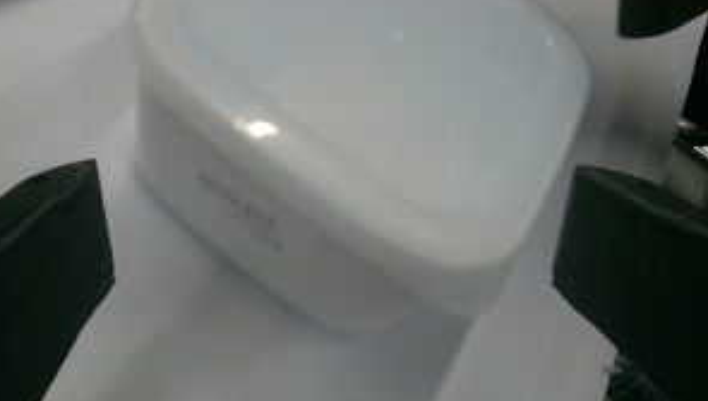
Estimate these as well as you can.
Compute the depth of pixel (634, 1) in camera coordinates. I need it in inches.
~6.0 in
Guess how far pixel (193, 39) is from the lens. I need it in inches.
~4.8 in
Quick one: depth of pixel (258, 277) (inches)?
~6.4 in
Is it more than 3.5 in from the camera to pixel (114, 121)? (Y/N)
Y
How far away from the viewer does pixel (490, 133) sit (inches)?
~5.6 in
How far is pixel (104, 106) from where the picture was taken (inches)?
~6.9 in
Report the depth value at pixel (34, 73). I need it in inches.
~6.7 in
